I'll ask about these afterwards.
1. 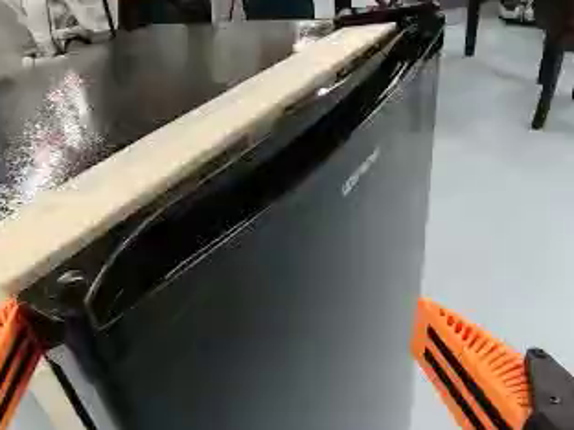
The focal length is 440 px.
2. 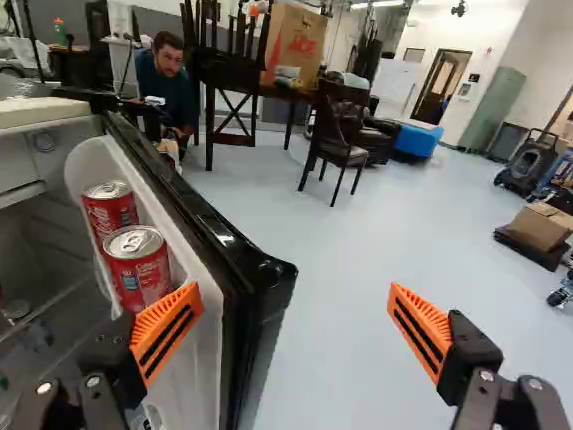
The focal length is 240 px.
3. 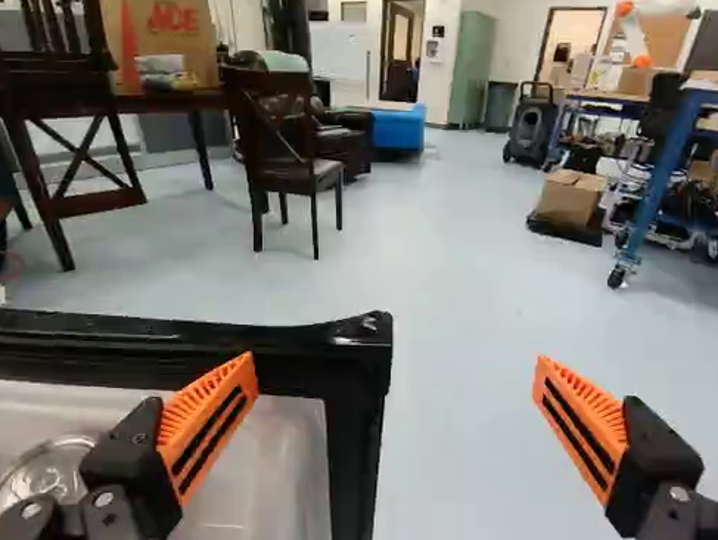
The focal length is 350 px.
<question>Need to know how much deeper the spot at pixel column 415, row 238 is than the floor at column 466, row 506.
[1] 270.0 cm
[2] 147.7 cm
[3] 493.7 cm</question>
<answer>2</answer>
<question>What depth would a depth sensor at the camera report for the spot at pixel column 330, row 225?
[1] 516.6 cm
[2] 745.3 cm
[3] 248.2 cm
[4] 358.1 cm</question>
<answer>3</answer>
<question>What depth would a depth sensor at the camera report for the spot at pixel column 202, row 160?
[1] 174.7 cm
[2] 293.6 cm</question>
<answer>2</answer>
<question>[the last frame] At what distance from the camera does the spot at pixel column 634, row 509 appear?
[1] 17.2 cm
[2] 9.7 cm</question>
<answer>2</answer>
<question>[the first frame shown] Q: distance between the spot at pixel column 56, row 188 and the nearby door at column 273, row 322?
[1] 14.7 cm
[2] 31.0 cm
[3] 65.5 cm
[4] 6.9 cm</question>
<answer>1</answer>
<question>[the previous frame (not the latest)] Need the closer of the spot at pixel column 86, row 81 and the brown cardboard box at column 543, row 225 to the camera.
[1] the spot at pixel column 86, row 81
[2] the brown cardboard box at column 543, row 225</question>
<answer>2</answer>
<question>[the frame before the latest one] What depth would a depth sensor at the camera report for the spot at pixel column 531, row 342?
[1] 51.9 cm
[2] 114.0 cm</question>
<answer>2</answer>
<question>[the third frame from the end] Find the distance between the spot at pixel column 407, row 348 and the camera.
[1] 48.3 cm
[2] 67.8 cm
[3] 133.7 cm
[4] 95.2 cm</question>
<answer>2</answer>
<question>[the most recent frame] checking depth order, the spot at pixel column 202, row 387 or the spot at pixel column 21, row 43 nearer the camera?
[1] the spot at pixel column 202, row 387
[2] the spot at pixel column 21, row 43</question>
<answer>1</answer>
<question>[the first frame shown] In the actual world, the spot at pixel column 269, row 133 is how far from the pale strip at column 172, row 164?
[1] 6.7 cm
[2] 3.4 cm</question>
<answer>1</answer>
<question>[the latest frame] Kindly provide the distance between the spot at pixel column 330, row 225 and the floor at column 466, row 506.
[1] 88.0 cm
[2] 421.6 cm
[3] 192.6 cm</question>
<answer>3</answer>
